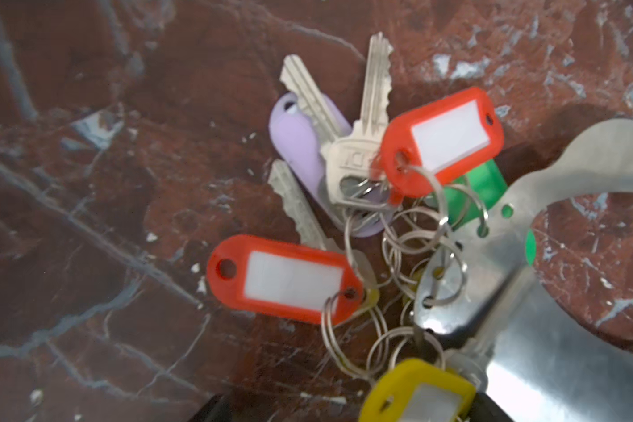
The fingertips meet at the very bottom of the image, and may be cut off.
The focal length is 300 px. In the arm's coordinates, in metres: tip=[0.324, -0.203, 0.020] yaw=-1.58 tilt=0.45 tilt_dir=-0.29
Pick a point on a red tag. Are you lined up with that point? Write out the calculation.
Red tag: pixel (266, 277)
Going straight down, the gripper lands at: (342, 397)
Error right in the image: about -0.025 m
Error up in the image: about 0.041 m
Image right, in the arm's axes = (cos(yaw), sin(yaw)) = (cos(-1.58), sin(-1.58)) = (-0.009, -1.000)
Image up, in the arm's axes = (-sin(yaw), cos(yaw)) = (1.000, -0.009)
Move = error right * image right + error up * image up = -0.025 * (-0.009, -1.000) + 0.041 * (1.000, -0.009) = (0.041, 0.025) m
Target = tip + move = (0.324, -0.203) + (0.041, 0.025) = (0.365, -0.178) m
Distance to move = sqrt(0.041^2 + 0.025^2) = 0.048 m
Lined up (within 0.02 m)? 0.048 >= 0.02, so no
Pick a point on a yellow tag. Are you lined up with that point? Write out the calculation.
Yellow tag: pixel (418, 401)
Going straight down, the gripper lands at: (342, 397)
Error right in the image: about 0.015 m
Error up in the image: about 0.014 m
Image right, in the arm's axes = (cos(yaw), sin(yaw)) = (cos(-1.58), sin(-1.58)) = (-0.009, -1.000)
Image up, in the arm's axes = (-sin(yaw), cos(yaw)) = (1.000, -0.009)
Move = error right * image right + error up * image up = 0.015 * (-0.009, -1.000) + 0.014 * (1.000, -0.009) = (0.014, -0.015) m
Target = tip + move = (0.324, -0.203) + (0.014, -0.015) = (0.338, -0.218) m
Distance to move = sqrt(0.014^2 + (-0.015)^2) = 0.021 m
Lined up (within 0.02 m)? 0.021 >= 0.02, so no
